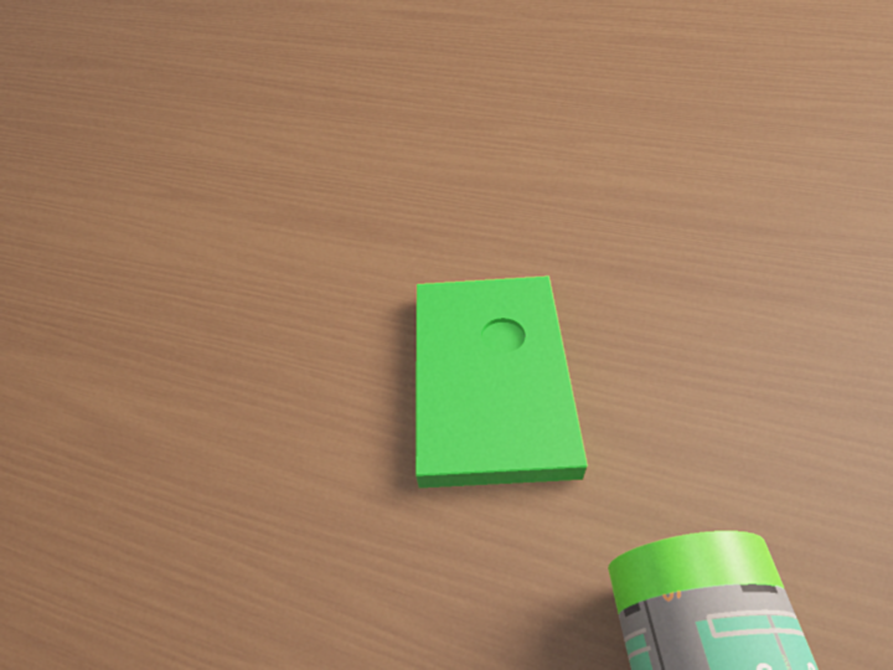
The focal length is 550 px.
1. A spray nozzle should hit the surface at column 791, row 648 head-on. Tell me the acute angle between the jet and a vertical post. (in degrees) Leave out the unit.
31
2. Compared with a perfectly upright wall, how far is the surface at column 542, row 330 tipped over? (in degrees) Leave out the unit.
90
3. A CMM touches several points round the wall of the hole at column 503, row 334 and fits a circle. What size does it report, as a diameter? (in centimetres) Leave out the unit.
2.2
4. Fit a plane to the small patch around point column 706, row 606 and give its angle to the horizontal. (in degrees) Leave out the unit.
16
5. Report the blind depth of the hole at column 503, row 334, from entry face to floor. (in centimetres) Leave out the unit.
0.4
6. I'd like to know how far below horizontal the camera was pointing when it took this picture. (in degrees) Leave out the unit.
52
